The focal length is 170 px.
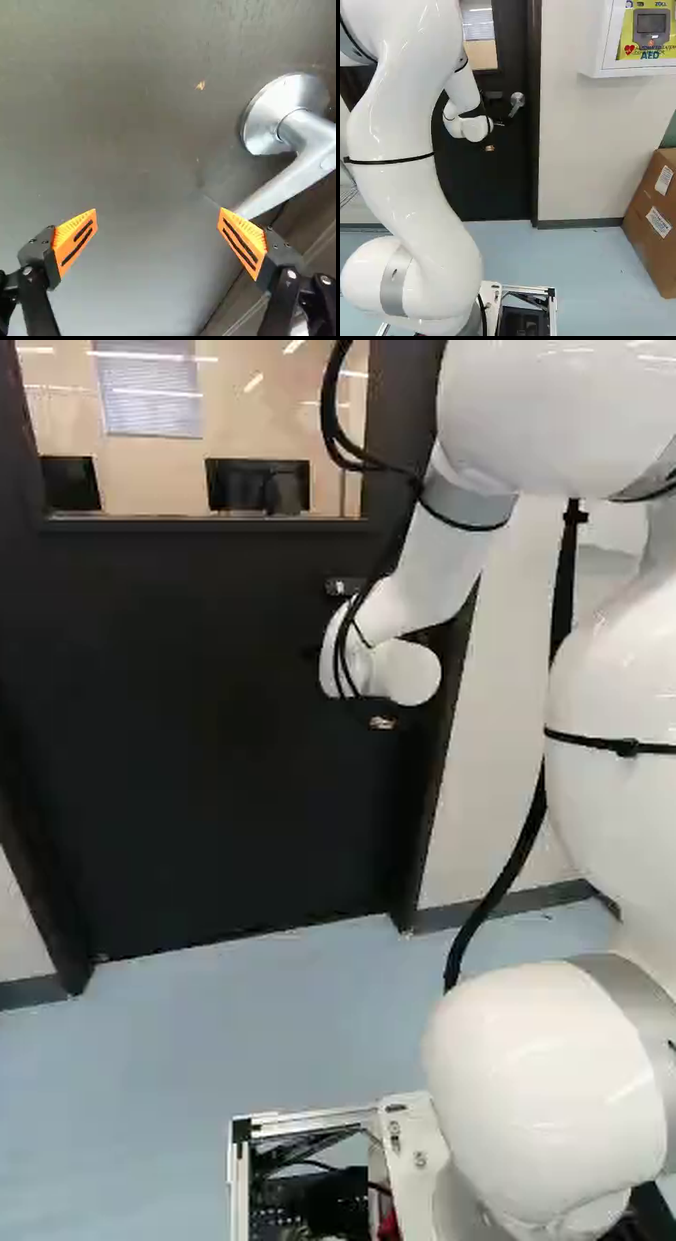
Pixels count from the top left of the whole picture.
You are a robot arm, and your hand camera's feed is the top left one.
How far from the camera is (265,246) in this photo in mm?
125

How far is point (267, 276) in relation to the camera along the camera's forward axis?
0.112 m

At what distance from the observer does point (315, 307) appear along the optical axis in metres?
0.097

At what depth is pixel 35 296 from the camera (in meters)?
0.081

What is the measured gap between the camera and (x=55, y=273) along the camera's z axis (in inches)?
4.30

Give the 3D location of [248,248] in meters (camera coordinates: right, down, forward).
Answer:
(0.063, 0.063, 0.132)

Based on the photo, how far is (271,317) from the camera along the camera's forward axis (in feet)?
0.266

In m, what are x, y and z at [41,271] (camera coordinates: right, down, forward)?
(-0.082, 0.067, 0.099)

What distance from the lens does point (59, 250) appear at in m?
0.114

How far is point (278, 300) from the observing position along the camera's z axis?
0.090m

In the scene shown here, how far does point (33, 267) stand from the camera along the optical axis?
95 millimetres

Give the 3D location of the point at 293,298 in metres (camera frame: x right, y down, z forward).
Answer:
(0.068, 0.070, 0.090)
